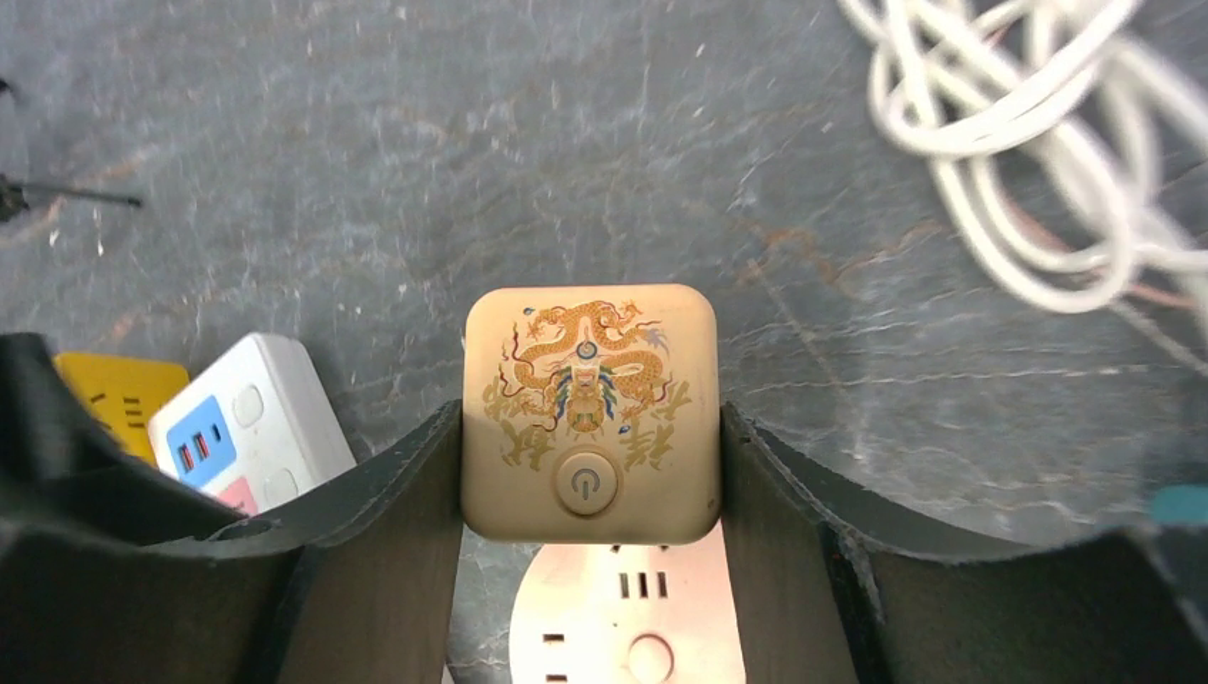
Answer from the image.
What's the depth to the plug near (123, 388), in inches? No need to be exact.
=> Approximately 11 in.
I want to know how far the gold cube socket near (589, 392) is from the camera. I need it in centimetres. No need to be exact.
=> Maybe 13 cm.
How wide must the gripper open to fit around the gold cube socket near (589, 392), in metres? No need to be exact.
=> Around 0.05 m across.
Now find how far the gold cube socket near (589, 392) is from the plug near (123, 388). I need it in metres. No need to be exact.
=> Estimated: 0.27 m.
